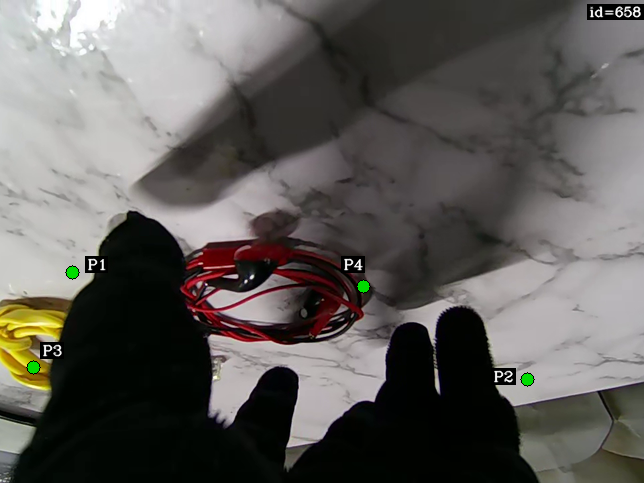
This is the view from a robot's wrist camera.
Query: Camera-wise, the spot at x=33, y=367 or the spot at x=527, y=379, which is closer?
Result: spot at x=33, y=367
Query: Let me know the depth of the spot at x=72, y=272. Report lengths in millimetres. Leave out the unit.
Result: 143
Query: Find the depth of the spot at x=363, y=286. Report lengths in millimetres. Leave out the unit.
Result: 162
